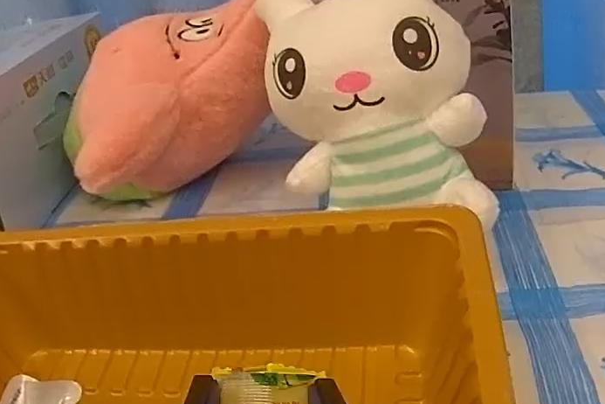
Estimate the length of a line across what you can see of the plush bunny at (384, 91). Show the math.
Actual span ≈ 11.6 cm
Edge pixels: (276, 116), (468, 73)
Span in pixels = sqrt((468 - 276)^2 + (116 - 73)^2) = 197 px
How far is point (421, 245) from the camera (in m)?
0.294
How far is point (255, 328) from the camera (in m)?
0.329
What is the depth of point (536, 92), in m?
0.609
